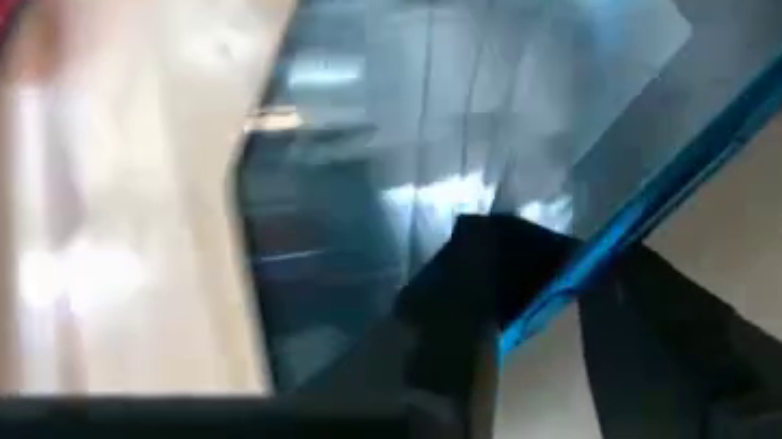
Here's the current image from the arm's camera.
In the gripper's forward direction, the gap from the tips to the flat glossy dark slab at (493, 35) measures 20 millimeters.
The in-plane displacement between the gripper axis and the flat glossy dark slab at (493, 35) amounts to 7 millimeters left and 30 millimeters up.
